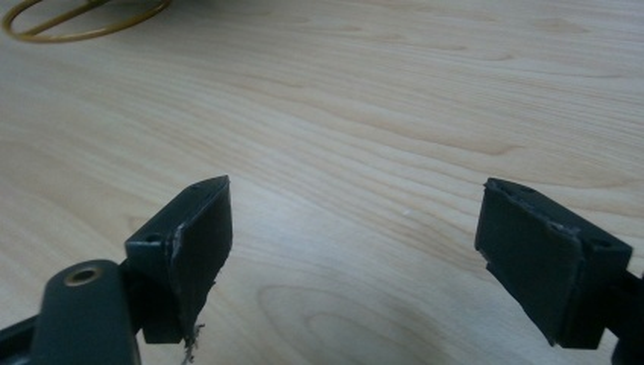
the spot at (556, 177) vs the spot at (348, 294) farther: The spot at (556, 177).
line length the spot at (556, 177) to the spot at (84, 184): 24cm.
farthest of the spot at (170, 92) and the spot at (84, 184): The spot at (170, 92).
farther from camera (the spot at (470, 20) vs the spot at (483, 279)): The spot at (470, 20).
